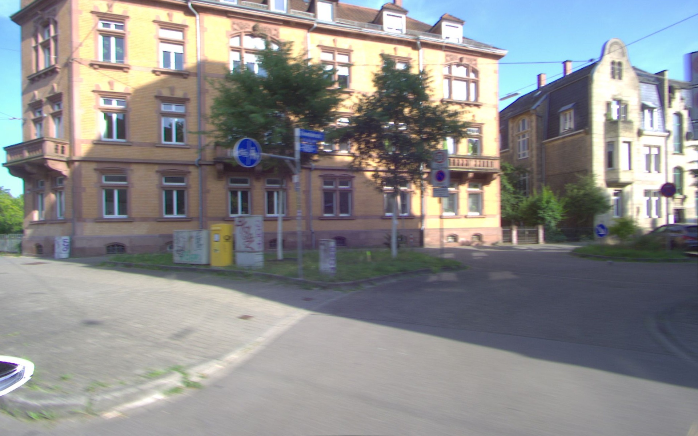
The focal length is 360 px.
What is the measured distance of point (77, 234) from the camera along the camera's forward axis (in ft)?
57.1

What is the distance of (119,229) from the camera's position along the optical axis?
17.9 m

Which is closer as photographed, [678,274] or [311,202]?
[678,274]

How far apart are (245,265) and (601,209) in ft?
87.9

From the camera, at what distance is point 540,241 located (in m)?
25.8

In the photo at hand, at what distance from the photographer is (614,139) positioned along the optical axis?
1096 inches

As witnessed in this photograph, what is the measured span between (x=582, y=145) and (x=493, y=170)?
1091 cm

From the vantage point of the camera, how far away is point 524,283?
30.7 feet

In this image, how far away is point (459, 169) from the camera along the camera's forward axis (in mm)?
22676

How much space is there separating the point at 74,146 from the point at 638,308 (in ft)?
73.5

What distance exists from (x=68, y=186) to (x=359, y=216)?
50.2ft

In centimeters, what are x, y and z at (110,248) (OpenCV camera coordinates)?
(-1197, 117, 1789)

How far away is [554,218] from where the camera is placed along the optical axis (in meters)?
26.2

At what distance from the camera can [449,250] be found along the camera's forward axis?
2155 centimetres

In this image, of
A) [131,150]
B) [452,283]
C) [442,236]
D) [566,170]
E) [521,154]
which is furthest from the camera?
[521,154]

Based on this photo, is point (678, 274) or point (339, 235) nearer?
point (678, 274)

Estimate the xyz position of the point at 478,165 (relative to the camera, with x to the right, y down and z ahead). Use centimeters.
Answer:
(879, -386, 2425)

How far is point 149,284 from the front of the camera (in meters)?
8.35

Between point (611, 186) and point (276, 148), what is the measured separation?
2903 centimetres

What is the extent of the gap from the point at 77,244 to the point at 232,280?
43.9 feet

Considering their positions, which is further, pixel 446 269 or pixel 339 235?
pixel 339 235

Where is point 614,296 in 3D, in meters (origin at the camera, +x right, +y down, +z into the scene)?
(5.80, 1.52, 7.81)

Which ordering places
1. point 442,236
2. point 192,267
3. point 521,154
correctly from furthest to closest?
point 521,154 → point 442,236 → point 192,267
